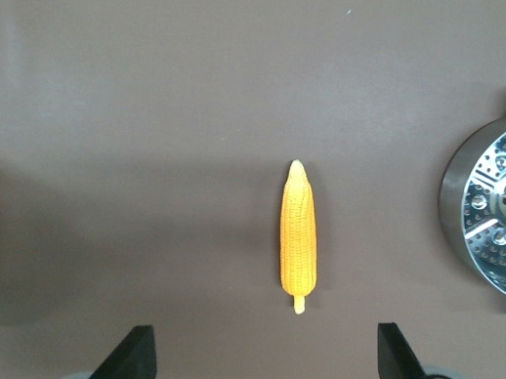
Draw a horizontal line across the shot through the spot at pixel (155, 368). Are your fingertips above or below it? above
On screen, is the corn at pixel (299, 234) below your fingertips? no
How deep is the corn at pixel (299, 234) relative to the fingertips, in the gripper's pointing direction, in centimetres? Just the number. 31.7
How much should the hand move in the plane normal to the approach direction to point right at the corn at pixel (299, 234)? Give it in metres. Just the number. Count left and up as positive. -0.023, -0.032
